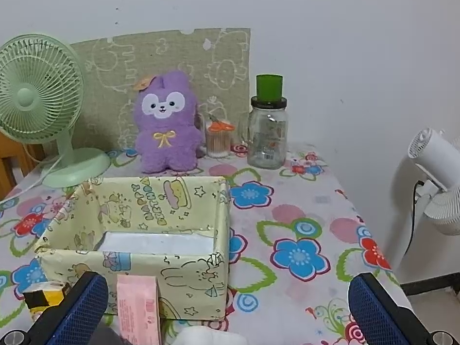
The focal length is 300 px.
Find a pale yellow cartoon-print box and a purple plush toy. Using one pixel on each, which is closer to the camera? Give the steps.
Pale yellow cartoon-print box: pixel (190, 205), depth ~ 39.2 cm
Purple plush toy: pixel (169, 139), depth ~ 58.1 cm
Depths: 39.2 < 58.1
Answer: pale yellow cartoon-print box
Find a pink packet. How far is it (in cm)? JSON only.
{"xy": [136, 303], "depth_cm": 25.4}
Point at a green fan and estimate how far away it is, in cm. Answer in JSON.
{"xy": [34, 82], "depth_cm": 41.6}
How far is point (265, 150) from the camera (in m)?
0.593
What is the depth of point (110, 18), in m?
0.564
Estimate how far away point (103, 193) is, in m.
0.388
